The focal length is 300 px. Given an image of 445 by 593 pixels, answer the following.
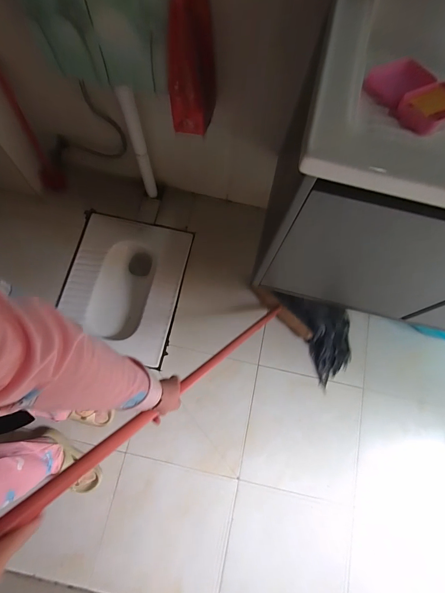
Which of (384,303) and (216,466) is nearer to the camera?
(384,303)

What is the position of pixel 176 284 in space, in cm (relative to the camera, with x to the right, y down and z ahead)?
(-19.0, -4.4, 123.9)

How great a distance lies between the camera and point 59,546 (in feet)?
2.94

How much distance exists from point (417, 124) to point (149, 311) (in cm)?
96.2

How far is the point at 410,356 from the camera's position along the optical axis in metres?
1.20

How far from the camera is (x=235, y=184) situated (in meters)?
1.26

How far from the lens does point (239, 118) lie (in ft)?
3.17

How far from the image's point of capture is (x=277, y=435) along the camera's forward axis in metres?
1.05

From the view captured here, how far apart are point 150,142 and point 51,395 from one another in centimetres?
99.1

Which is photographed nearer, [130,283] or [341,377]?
[341,377]

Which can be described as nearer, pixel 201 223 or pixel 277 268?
pixel 277 268

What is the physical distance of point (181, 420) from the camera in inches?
41.72

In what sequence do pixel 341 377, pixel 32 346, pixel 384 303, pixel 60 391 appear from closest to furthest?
pixel 32 346 → pixel 60 391 → pixel 384 303 → pixel 341 377

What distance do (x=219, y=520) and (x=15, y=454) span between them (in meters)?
0.66

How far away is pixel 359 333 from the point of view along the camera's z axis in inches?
47.83

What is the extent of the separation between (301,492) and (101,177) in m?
1.48

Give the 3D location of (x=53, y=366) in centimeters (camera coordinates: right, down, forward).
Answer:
(-17.3, 7.3, 30.0)

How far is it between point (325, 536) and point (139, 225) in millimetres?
1360

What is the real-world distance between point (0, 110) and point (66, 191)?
0.33 meters

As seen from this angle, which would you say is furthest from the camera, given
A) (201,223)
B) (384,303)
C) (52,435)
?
(201,223)

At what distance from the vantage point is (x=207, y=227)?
4.308ft

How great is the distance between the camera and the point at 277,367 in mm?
1149

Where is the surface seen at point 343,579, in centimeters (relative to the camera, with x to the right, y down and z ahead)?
(38.0, 89.4, 91.1)
